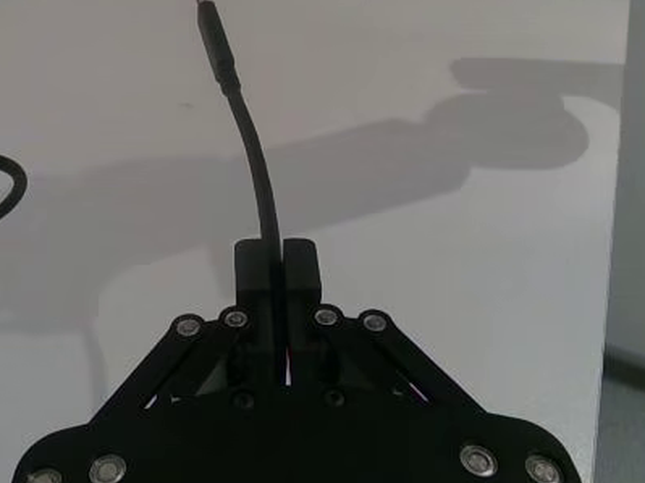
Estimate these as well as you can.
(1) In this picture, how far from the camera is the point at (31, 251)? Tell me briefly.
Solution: The estimated depth of the point at (31, 251) from the camera is 11.8 inches.
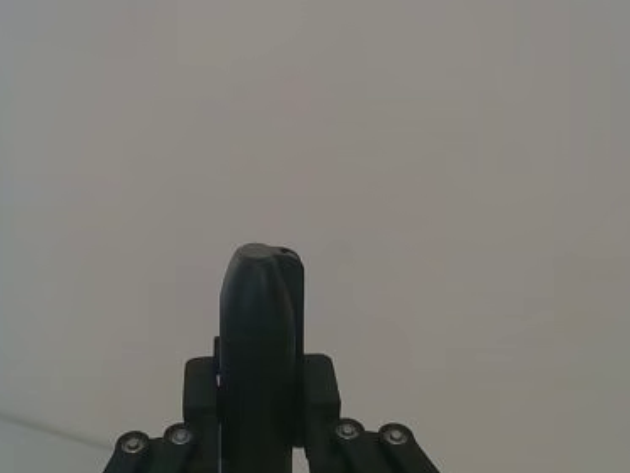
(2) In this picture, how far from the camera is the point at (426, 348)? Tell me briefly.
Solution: The estimated depth of the point at (426, 348) from the camera is 19.3 inches.
